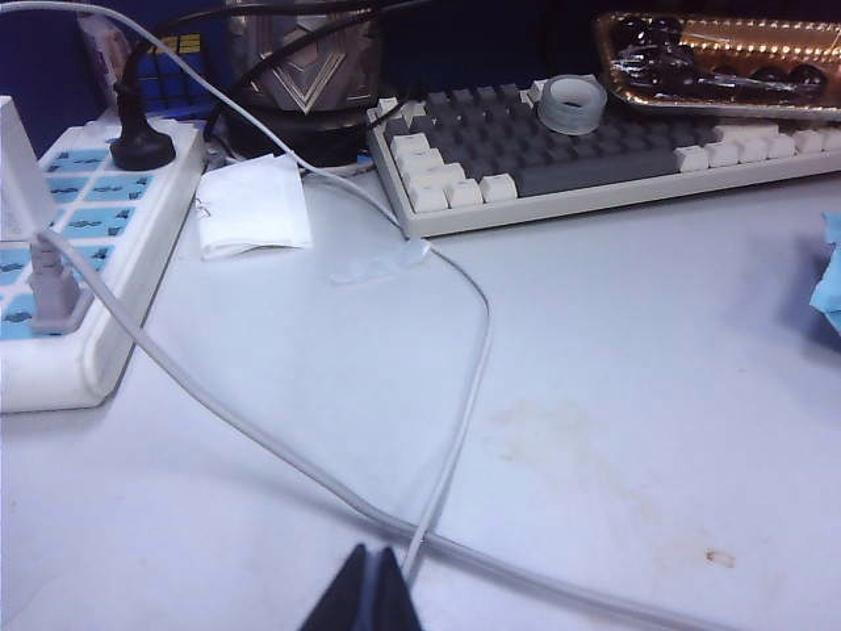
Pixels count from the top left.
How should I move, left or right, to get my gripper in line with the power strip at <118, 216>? Left.
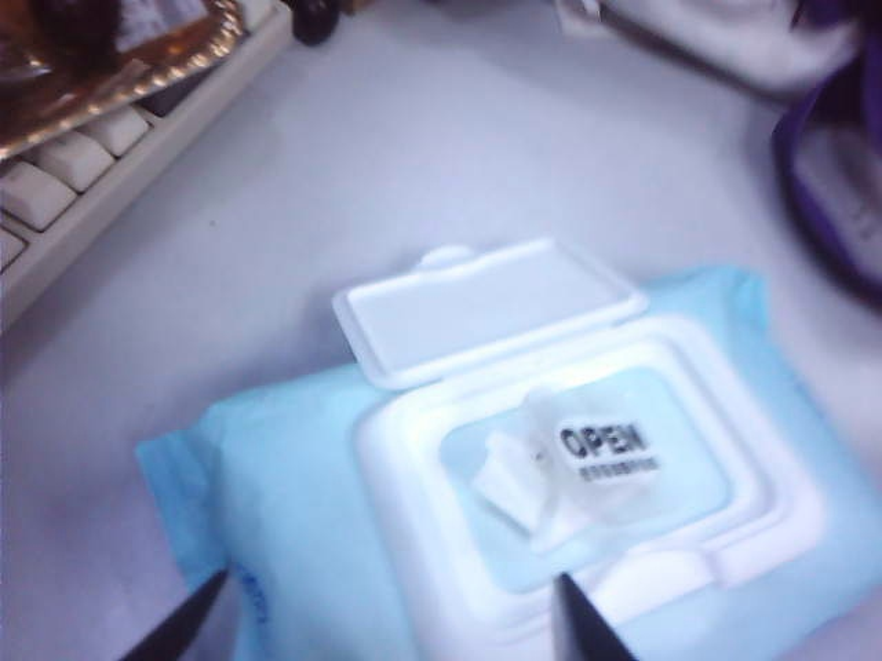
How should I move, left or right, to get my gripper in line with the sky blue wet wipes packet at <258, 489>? Left.
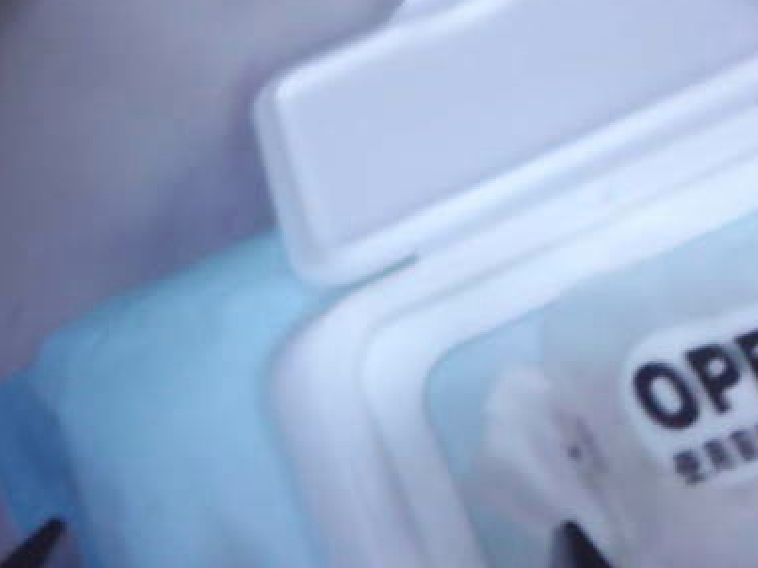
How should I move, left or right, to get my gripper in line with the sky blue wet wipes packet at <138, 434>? Left.
